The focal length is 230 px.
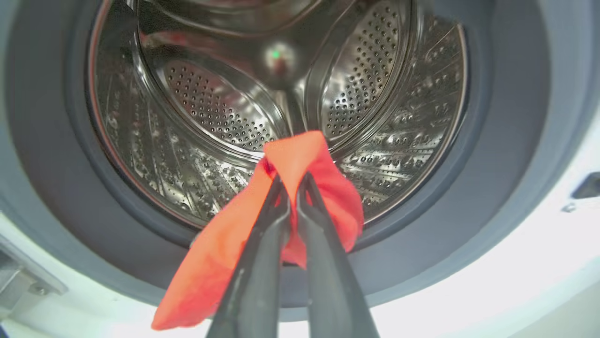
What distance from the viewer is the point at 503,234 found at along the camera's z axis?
162 millimetres

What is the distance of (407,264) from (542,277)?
0.114m

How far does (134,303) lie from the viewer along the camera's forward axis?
225 millimetres

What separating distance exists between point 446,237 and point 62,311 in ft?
1.185

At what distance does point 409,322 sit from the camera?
0.247 meters

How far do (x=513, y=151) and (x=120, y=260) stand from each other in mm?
297

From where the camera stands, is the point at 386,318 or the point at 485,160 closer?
the point at 485,160

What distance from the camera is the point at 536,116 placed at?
126 millimetres

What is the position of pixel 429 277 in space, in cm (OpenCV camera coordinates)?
(12.0, 10.4, 20.4)

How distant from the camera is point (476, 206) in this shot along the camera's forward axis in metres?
0.188

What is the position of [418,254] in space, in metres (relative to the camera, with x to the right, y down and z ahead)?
(0.121, 0.091, 0.226)

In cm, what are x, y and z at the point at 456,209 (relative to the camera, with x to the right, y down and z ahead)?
(14.7, 4.3, 20.8)

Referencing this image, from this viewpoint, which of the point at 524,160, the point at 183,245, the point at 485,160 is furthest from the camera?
the point at 183,245

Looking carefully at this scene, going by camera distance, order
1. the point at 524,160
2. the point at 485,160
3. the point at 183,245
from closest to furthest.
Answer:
the point at 524,160, the point at 485,160, the point at 183,245

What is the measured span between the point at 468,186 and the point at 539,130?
85mm

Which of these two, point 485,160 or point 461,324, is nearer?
point 485,160

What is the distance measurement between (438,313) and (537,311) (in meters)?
0.088

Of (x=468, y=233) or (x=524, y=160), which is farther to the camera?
(x=468, y=233)

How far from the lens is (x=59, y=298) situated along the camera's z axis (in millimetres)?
191

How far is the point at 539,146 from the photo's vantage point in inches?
4.98

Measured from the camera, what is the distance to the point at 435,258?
209mm

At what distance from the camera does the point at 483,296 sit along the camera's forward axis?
0.704 ft

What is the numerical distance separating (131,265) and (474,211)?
287 millimetres
